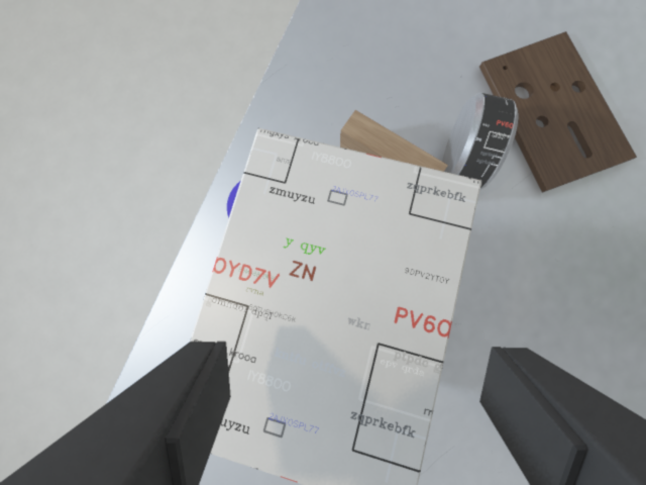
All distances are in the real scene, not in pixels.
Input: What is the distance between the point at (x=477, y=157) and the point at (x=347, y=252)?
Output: 21 centimetres.
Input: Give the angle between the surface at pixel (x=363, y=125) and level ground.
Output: 0 deg.
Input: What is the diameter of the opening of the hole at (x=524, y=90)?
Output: 2 centimetres.
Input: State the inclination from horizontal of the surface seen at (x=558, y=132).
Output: 0 deg.
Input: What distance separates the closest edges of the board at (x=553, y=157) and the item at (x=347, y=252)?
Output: 17 centimetres.
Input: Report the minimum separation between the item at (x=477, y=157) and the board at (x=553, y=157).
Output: 4 centimetres.
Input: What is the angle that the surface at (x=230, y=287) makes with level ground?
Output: 0 deg.
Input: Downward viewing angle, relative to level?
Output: 81 deg.
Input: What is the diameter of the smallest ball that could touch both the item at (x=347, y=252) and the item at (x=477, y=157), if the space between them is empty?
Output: 8 centimetres.
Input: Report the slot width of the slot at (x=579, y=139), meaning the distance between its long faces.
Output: 1 centimetre.
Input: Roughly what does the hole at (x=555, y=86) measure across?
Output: 1 centimetre.
